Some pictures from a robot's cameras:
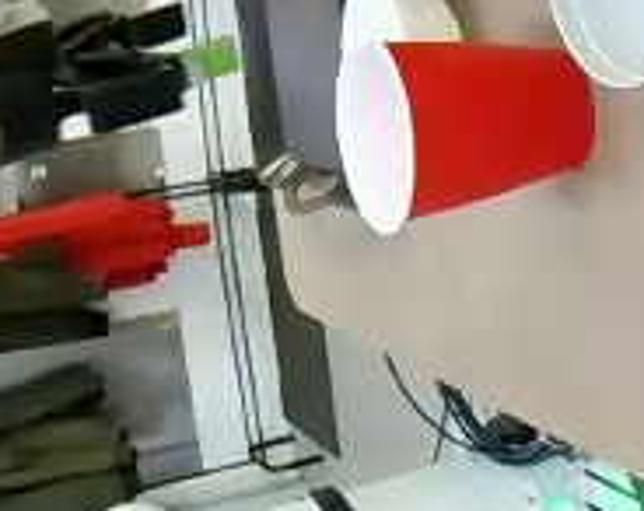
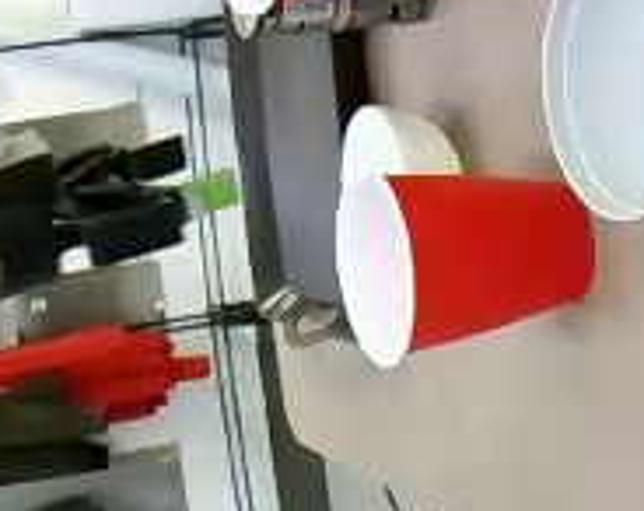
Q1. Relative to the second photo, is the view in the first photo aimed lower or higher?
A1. Lower.

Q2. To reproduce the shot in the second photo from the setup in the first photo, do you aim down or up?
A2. Up.

